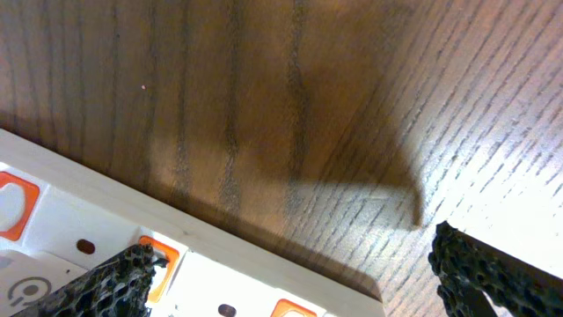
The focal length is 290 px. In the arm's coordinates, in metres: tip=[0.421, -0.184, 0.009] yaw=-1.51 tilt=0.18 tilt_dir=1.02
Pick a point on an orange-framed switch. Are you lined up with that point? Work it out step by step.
Orange-framed switch: at (171, 254)
Spot straight below the gripper: (286, 229)
Offset right in the image: about -0.038 m
Offset up in the image: about -0.002 m
Image right, in the arm's axes = (cos(yaw), sin(yaw)) = (cos(-1.51), sin(-1.51)) = (0.061, -0.998)
Image up, in the arm's axes = (-sin(yaw), cos(yaw)) = (0.998, 0.061)
Move = offset right * image right + offset up * image up = -0.038 * (0.061, -0.998) + (-0.002) * (0.998, 0.061) = (-0.004, 0.038) m
Goal = tip + move = (0.421, -0.184) + (-0.004, 0.038) = (0.417, -0.146) m
Length of the move = sqrt((-0.004)^2 + 0.038^2) = 0.038 m
Lined up (within 0.02 m)? 0.038 >= 0.02, so no
